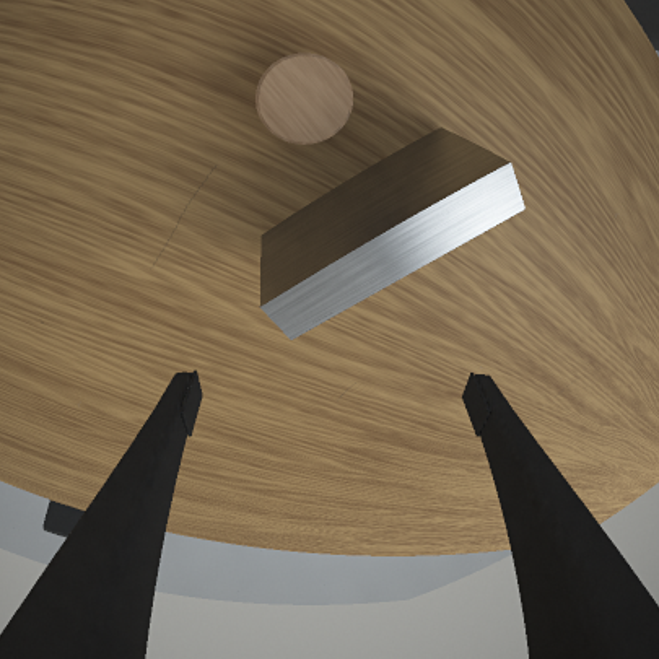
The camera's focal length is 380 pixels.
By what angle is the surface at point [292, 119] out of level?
0°
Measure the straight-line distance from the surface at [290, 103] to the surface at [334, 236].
57 mm
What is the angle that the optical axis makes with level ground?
50°
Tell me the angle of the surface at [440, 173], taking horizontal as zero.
90°
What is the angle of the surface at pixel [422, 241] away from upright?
90°
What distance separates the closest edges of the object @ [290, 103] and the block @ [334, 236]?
29 mm
